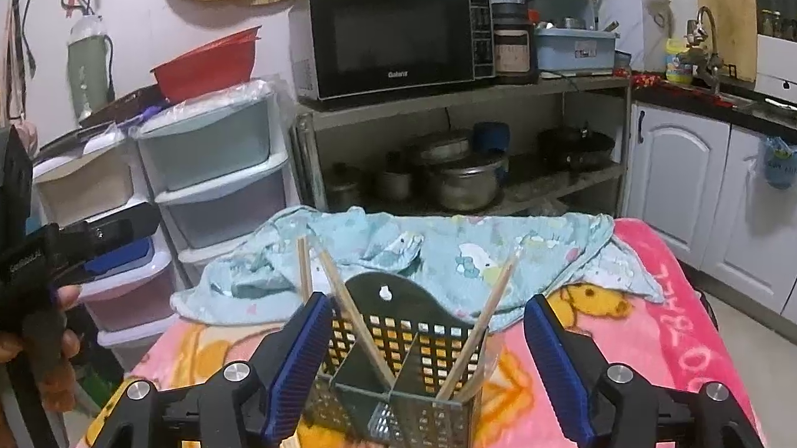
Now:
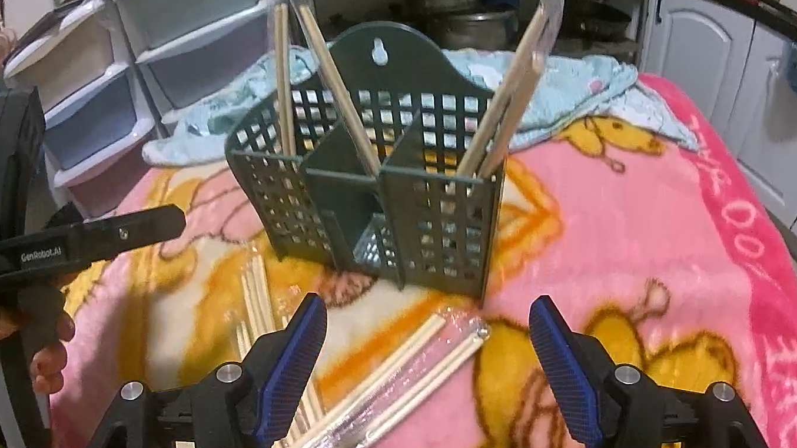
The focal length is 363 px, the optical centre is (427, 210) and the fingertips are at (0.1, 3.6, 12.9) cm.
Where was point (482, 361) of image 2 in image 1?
out of view
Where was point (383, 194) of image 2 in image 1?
[392, 404]
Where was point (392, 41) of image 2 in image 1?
[395, 286]
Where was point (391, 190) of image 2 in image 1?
[398, 403]
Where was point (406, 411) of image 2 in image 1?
out of view
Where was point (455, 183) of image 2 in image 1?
[443, 404]
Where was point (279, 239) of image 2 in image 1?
[309, 414]
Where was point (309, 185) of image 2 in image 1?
[337, 391]
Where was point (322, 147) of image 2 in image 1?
[345, 364]
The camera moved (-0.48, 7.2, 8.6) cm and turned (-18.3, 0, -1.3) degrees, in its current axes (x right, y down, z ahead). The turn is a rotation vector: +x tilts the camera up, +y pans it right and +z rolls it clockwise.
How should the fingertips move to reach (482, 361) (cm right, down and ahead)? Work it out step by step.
Match in image 1: out of view, so can't triangulate
Depth: about 20.9 cm
Right of the camera: about 3.4 cm
Down from the camera: about 9.4 cm
Offset = (right, down, depth) - fingertips = (3.4, 9.4, 20.9) - (0.1, 3.6, 12.9) = (3.3, 5.8, 8.0) cm
Would closing now pinch that exact spot? no
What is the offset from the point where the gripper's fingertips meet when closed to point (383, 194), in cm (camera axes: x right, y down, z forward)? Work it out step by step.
Match in image 1: (392, 404)
Lens distortion: too large to triangulate
Depth: about 19.2 cm
Right of the camera = (x - centre x) * depth / focal length = (383 - 427) * 19.2 / 363 = -2.3 cm
Down from the camera = (y - centre y) * depth / focal length = (194 - 210) * 19.2 / 363 = -0.8 cm
Offset = (right, down, depth) - fingertips = (-2.3, -0.8, 19.2) - (0.1, 3.6, 12.9) = (-2.4, -4.4, 6.3) cm
Would closing now pinch that exact spot? no
